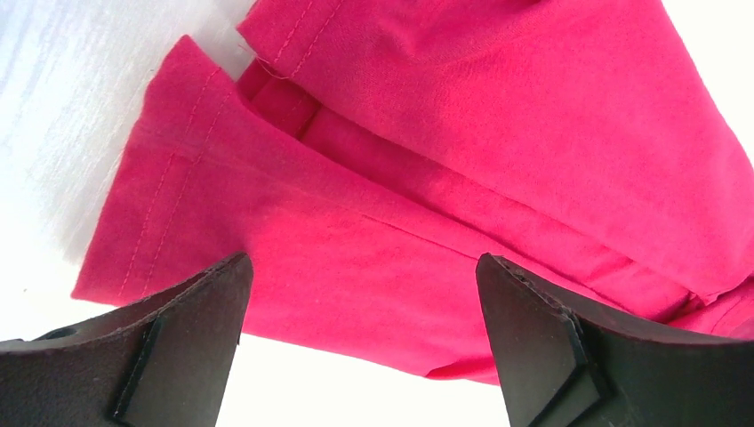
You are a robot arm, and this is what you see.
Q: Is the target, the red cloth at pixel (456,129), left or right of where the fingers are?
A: right
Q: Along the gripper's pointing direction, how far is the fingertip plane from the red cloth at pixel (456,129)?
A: 2 inches
